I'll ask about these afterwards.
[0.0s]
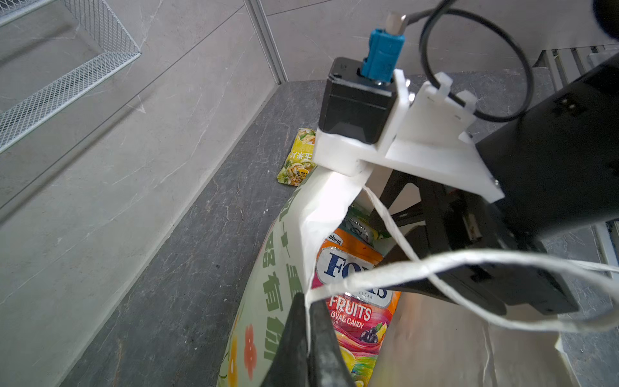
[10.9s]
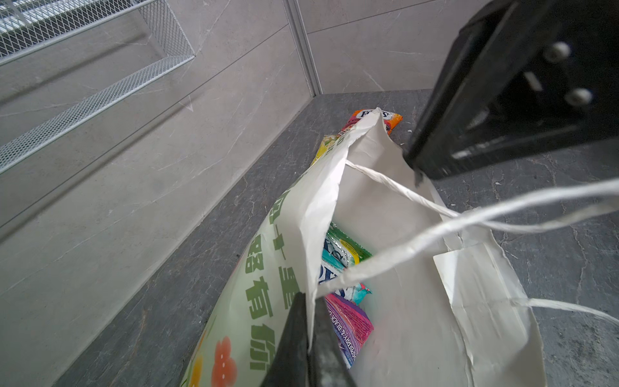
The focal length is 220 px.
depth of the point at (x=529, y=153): 10.5 centimeters
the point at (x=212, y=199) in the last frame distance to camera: 57.6 centimeters
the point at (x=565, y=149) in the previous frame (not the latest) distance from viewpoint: 9.1 centimeters
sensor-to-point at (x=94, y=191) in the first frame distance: 40.0 centimeters
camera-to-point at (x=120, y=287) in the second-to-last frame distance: 44.7 centimeters
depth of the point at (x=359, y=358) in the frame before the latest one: 20.7 centimeters
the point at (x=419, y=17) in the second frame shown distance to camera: 56.0 centimeters
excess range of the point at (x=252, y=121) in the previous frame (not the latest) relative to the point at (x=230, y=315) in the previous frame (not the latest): 33.0 centimeters
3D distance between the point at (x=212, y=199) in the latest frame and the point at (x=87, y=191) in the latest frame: 23.5 centimeters
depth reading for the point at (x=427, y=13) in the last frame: 54.7 centimeters
